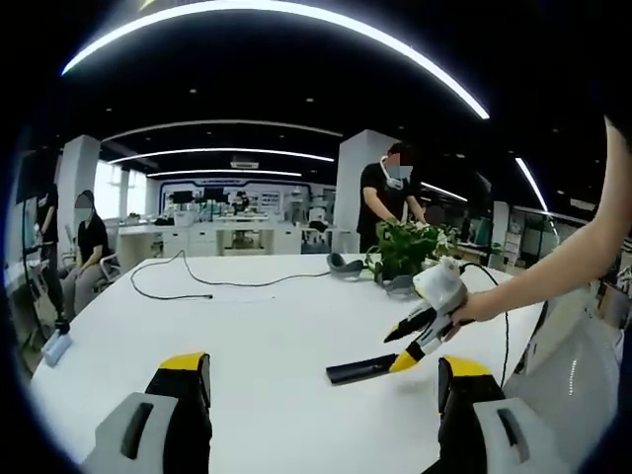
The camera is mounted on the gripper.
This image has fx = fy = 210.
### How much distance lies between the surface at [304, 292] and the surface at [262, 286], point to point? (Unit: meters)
They're about 0.153 m apart.

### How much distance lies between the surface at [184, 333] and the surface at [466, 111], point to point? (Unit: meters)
They're about 3.542 m apart.

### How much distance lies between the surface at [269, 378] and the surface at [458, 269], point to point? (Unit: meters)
They're about 0.349 m apart.

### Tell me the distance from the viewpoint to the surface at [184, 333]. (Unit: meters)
0.366 m or so.

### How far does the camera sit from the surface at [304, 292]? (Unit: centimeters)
68.1 cm from the camera.

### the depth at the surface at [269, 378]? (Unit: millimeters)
About 298 mm.

